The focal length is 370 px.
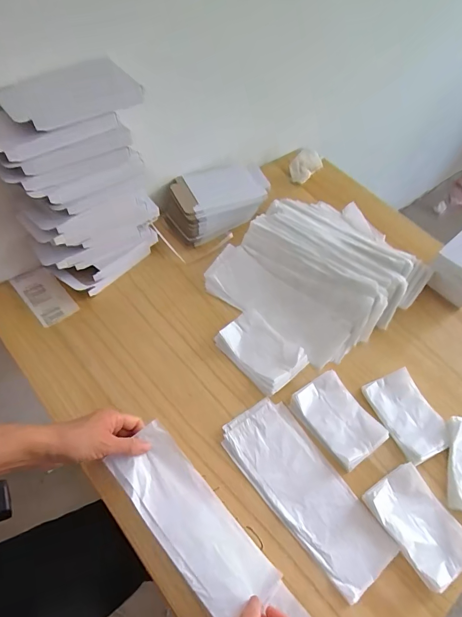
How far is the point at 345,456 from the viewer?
472mm

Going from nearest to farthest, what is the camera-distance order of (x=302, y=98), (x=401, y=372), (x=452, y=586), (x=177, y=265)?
1. (x=452, y=586)
2. (x=401, y=372)
3. (x=177, y=265)
4. (x=302, y=98)

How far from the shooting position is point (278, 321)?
614 millimetres

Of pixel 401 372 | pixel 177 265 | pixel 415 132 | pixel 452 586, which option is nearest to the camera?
pixel 452 586

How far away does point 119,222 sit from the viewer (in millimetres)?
617

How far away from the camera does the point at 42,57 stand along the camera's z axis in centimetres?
48.0

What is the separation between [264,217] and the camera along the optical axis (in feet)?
2.241

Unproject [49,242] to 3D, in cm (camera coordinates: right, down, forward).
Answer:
(-25.4, -8.7, 56.4)

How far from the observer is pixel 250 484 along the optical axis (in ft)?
1.539

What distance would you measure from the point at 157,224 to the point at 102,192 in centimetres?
18.1

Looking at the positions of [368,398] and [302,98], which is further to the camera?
[302,98]

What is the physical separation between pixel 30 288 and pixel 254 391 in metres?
0.407

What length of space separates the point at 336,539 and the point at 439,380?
0.302m

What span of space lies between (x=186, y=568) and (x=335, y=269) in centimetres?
47.6

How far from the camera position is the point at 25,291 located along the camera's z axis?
0.646 meters

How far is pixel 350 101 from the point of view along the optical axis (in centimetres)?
87.4

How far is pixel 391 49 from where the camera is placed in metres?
0.837

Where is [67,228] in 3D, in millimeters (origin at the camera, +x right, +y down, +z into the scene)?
(-225, -106, 560)

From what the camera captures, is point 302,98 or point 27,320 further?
point 302,98

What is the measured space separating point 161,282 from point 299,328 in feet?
0.856

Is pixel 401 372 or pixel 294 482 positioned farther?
pixel 401 372

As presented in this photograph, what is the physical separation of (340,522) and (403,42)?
970 millimetres

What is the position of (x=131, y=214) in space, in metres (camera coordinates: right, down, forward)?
(-0.152, -0.141, 0.621)
